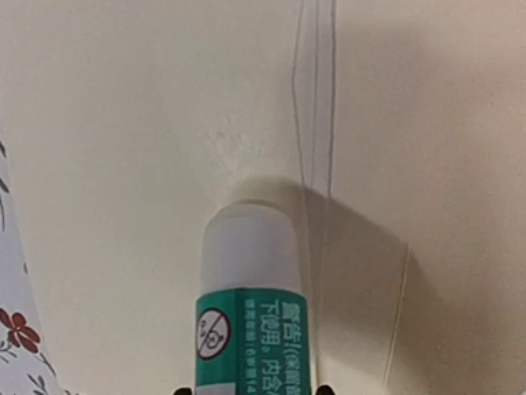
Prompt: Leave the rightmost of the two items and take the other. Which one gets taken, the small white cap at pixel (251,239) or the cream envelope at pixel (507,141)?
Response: The small white cap

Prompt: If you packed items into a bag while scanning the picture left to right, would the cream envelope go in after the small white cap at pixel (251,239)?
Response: Yes

